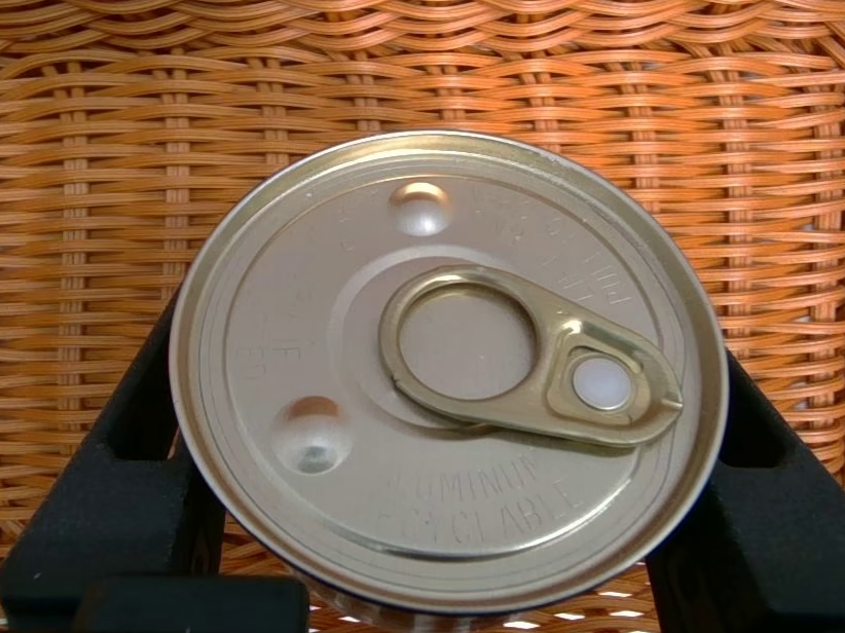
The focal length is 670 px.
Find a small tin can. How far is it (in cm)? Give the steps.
Pixel: (448, 348)
Endpoints: (260, 185), (636, 560)
Size in pixels = √((636 - 260)² + (560 - 185)²) = 531 px
True size ≈ 6.5 cm
Depth = focal length · true size / size in pixels = 670 · 6.5 / 531 = 8.2 cm
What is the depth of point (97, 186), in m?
0.168
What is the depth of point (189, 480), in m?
0.080
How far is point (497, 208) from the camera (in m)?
0.093
